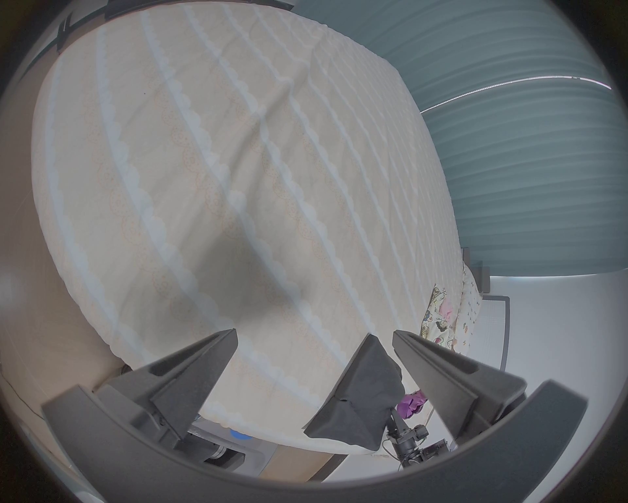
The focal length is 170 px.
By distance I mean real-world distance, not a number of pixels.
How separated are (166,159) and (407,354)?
0.227m

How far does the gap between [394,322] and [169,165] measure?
0.444 metres

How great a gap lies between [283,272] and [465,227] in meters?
1.823

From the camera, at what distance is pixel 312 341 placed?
0.658 feet

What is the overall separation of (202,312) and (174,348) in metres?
0.043

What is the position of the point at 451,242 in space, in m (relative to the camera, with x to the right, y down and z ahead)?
(0.796, -0.049, 0.807)

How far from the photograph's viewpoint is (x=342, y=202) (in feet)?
0.790

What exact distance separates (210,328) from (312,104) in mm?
321

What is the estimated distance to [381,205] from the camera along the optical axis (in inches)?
12.20

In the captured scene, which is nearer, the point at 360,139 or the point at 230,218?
the point at 230,218

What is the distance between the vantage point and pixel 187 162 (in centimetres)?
12.1

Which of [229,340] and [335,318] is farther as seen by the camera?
[335,318]

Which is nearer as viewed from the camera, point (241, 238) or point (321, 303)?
point (241, 238)

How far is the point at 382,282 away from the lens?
30.3 centimetres

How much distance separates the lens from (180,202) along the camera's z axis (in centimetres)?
11.9

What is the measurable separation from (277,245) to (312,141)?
0.154 meters

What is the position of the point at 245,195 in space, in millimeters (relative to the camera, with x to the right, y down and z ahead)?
(-65, -55, 156)

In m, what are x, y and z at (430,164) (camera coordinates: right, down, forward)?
(0.549, -0.405, 0.639)

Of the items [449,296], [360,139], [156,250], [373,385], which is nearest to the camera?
[156,250]

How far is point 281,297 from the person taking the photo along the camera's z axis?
178 millimetres

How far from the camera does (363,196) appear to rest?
273 mm

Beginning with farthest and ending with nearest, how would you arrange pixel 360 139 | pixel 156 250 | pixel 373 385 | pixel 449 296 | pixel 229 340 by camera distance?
pixel 449 296
pixel 360 139
pixel 373 385
pixel 156 250
pixel 229 340

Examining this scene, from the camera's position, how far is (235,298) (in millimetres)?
148
